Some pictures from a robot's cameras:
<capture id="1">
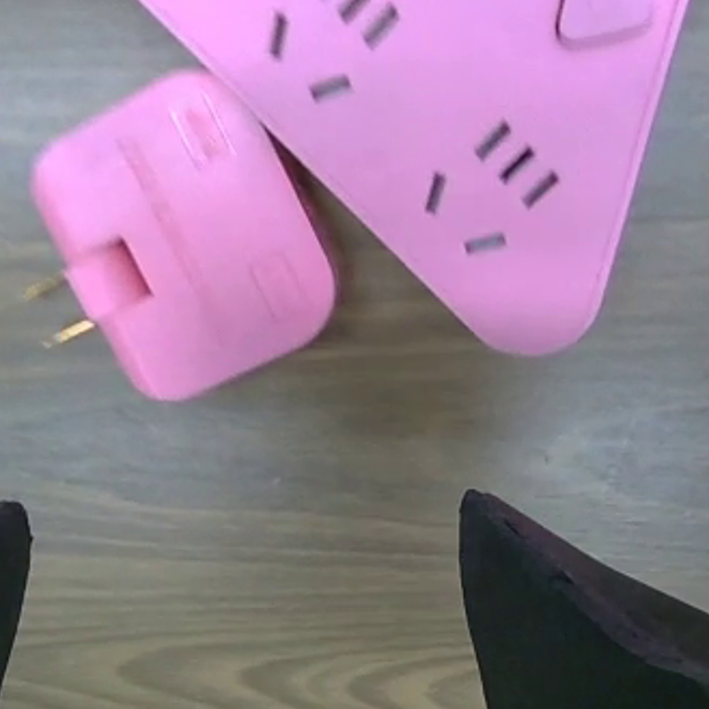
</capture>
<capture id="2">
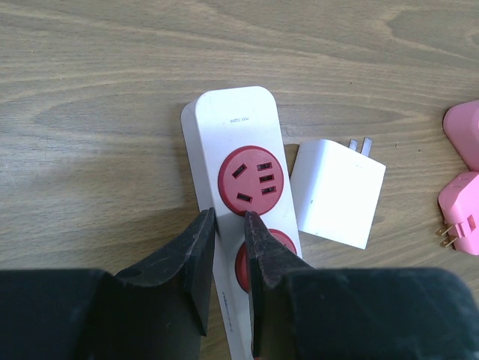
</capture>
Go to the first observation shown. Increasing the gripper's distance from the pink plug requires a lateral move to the right.
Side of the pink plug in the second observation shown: right.
